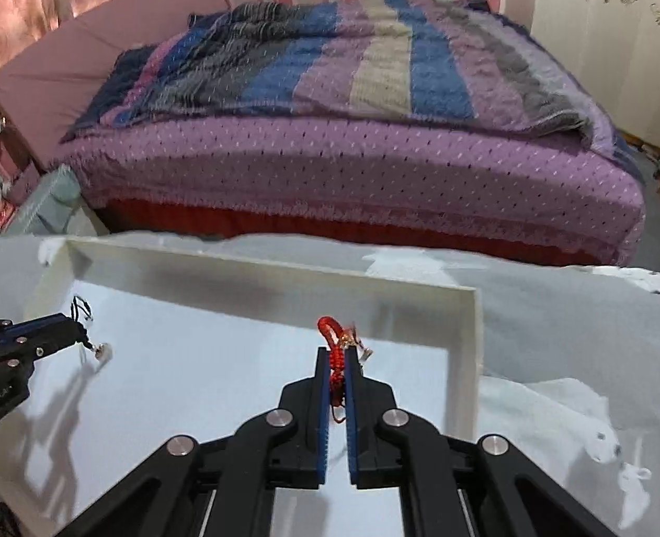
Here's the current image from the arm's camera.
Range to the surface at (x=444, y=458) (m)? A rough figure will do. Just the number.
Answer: 0.06
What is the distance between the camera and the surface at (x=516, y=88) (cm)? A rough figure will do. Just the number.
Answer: 74
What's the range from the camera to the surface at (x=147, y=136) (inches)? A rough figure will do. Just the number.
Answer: 34
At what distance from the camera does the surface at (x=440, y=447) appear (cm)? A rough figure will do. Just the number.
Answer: 6
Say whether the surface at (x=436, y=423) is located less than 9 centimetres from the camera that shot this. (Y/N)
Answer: N
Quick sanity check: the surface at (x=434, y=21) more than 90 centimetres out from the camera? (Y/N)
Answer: Y
